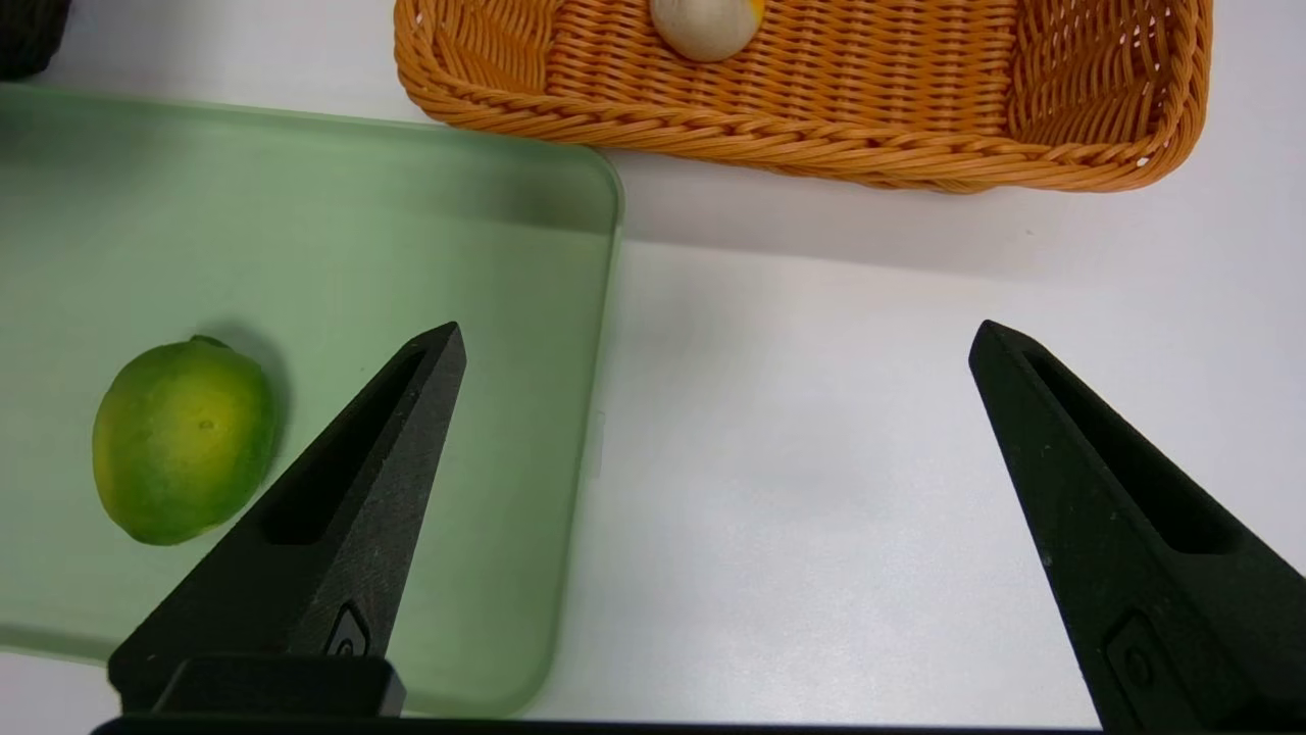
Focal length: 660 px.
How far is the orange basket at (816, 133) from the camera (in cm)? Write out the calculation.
Real size ≈ 28.7 cm
Edges: (409, 97), (1208, 97)
Apparent size = 1208 - 409 = 799 px
Distance from the camera = focal length · real size / apparent size = 660 · 28.7 / 799 = 23.7 cm
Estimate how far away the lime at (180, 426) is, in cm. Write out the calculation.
Real size ≈ 7.8 cm
Edges: (154, 348), (214, 528)
Apparent size = √((214 - 154)² + (528 - 348)²) = 190 px
Distance from the camera = focal length · real size / apparent size = 660 · 7.8 / 190 = 27.1 cm
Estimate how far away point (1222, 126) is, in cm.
32.4
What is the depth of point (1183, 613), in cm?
6.6
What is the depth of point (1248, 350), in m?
0.305
